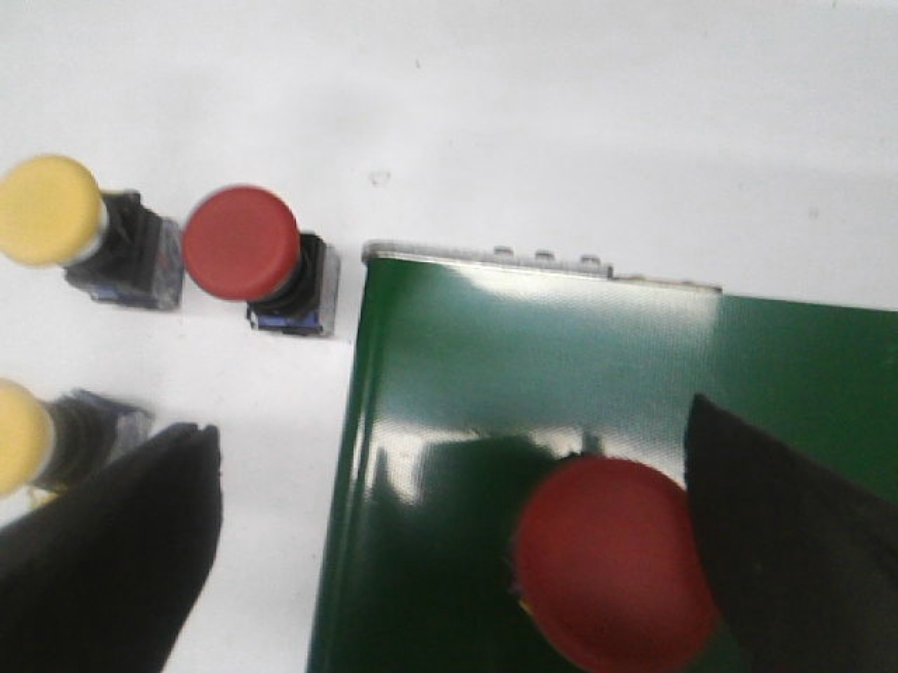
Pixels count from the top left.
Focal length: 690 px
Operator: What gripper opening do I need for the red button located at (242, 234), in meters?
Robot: About 0.04 meters
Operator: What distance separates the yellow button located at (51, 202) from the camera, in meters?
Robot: About 0.23 meters
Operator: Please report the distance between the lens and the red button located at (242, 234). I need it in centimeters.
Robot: About 22 centimeters
